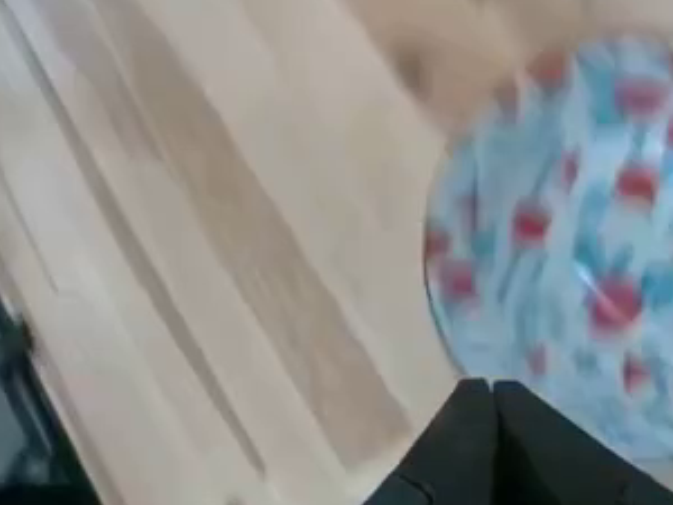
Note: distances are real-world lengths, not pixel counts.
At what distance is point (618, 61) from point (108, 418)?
371 millimetres

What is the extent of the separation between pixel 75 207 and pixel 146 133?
0.256 ft

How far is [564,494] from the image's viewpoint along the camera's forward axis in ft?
0.22

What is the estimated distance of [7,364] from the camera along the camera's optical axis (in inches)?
19.51

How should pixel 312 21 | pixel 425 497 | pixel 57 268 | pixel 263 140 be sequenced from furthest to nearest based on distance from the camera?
1. pixel 57 268
2. pixel 263 140
3. pixel 312 21
4. pixel 425 497

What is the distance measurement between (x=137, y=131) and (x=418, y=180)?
7.03 inches

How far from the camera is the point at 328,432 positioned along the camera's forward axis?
33.9cm

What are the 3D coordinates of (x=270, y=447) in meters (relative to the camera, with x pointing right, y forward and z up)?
(-0.032, 0.363, -0.097)

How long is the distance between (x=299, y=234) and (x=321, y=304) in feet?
0.11

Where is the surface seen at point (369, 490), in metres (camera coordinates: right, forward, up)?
(0.015, 0.327, -0.108)

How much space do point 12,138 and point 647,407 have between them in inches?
17.21

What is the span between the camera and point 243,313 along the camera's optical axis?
367 millimetres

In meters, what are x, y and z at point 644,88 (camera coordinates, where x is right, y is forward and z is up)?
(0.070, 0.161, 0.038)

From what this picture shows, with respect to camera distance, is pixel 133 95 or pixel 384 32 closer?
pixel 384 32

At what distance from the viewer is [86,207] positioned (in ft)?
1.45

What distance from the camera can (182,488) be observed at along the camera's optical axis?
16.02 inches

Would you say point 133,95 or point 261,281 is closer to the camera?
point 261,281

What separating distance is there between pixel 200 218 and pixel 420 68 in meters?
0.15

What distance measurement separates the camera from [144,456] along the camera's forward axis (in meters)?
0.43

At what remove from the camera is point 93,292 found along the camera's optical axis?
0.44 metres

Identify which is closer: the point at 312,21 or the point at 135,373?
the point at 312,21

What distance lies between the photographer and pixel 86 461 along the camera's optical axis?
46.2cm

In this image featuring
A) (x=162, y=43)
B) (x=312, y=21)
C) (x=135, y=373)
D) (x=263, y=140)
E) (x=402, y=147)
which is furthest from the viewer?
(x=135, y=373)
